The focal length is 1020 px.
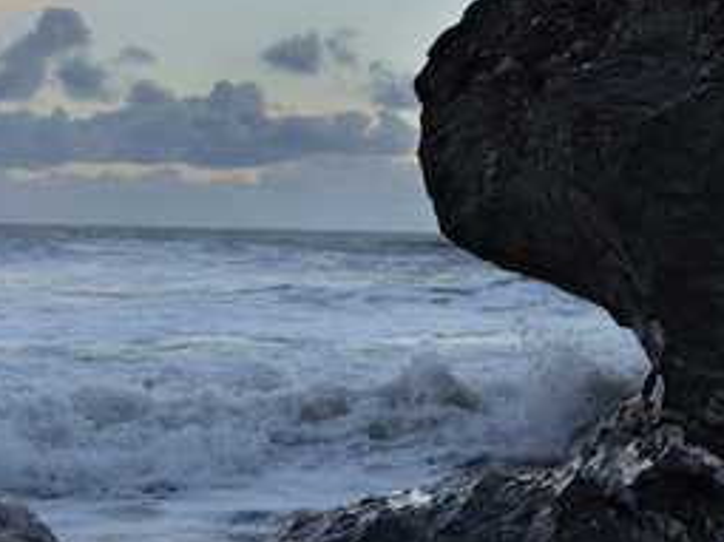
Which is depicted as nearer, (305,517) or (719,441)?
(305,517)

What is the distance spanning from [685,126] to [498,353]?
6.47 m

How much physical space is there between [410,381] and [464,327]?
6496 millimetres

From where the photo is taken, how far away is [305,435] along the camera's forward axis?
25.4 ft

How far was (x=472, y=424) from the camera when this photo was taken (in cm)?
774

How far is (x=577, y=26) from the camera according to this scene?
6275mm

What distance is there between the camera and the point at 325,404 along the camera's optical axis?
26.8ft

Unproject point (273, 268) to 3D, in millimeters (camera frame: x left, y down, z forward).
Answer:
(2057, -101, 24863)

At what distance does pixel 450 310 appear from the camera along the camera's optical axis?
17.0m

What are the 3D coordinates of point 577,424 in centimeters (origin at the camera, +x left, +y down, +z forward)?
(-163, 115, 760)

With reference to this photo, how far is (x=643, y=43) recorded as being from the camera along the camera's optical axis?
18.7 feet

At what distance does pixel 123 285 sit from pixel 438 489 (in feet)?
51.5

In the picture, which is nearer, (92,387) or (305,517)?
(305,517)

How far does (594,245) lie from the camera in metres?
6.30

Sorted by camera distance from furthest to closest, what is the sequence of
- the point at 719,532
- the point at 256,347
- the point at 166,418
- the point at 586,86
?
the point at 256,347
the point at 166,418
the point at 586,86
the point at 719,532

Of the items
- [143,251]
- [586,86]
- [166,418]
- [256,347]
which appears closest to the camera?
[586,86]

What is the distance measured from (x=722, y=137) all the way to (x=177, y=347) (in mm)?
7686

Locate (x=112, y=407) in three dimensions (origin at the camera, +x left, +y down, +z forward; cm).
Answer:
(185, 101, 797)

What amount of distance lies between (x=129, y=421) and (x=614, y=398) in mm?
3702

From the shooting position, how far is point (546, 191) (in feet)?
19.9

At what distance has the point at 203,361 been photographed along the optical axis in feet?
33.8

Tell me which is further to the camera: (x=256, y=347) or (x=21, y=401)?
(x=256, y=347)

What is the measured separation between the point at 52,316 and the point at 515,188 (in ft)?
31.3
